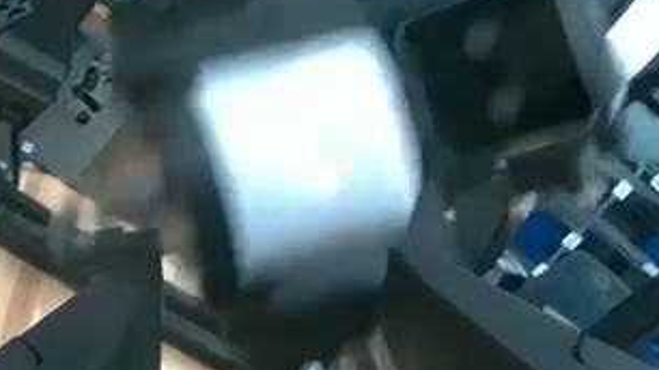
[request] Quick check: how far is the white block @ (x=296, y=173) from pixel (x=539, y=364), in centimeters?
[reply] Best guess: 5.2 centimeters.
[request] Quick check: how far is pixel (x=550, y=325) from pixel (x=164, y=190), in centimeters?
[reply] Best guess: 5.7 centimeters.
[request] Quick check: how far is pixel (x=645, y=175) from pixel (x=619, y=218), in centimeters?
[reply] Best guess: 40.7 centimeters.
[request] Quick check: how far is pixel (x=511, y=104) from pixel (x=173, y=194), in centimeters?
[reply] Best guess: 11.0 centimeters.
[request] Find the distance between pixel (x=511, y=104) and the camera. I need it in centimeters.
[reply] It's 18.7 centimeters away.
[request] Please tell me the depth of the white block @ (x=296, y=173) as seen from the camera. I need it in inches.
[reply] It's roughly 4.4 inches from the lens.
